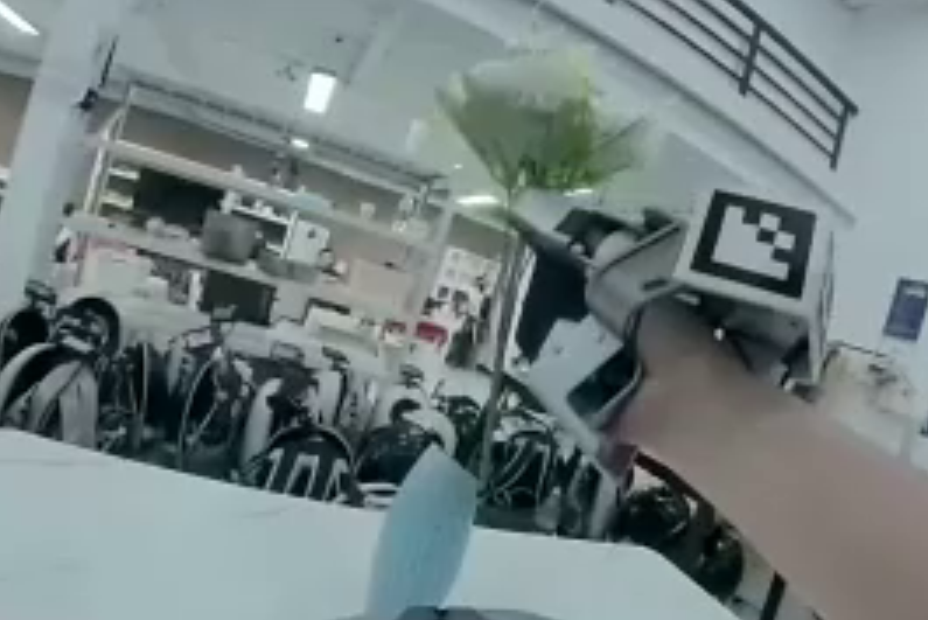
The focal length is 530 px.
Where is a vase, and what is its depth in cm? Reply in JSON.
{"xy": [428, 530], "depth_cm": 31.5}
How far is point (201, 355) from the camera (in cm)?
204.6
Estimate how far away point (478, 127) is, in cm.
32.5
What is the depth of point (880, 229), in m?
3.25
